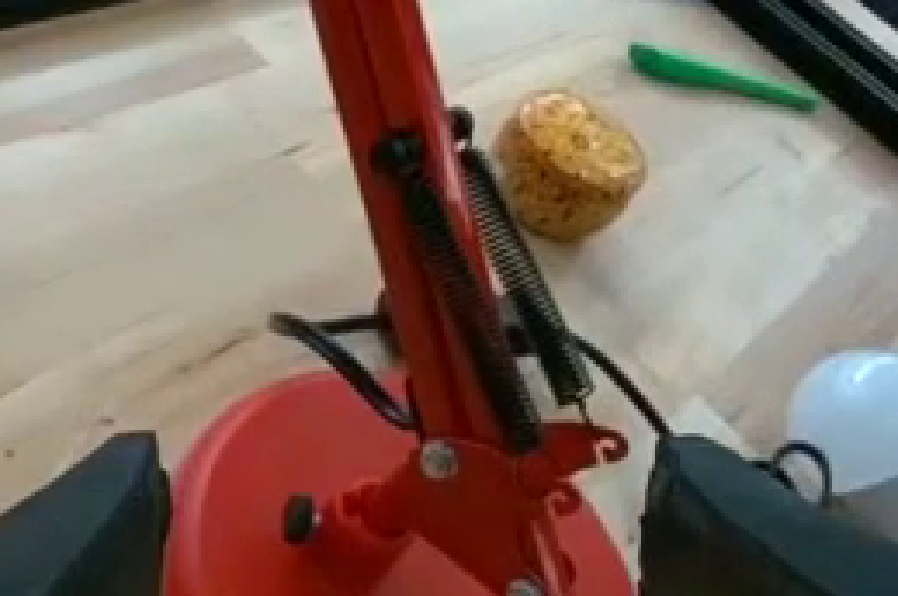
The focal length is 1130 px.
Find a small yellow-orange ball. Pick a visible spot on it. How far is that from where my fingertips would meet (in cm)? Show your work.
Where the fingertips would meet: at (406, 490), depth ~ 11.0 cm
Small yellow-orange ball: at (570, 171), depth ~ 46.1 cm
Ahead = object depth - fingertip depth = 46.1 - 11.0 = 35.1 cm
Right of the fingertips ~ 10.0 cm
Down from the fingertips ~ -6.9 cm
Straight-line distance = sqrt(ahead**2 + right**2 + down**2) = sqrt(35.1**2 + 10.0**2 + (-6.9)**2) = 37.1 cm
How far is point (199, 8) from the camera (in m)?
0.508
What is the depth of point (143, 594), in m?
0.094
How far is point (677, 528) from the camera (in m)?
0.091
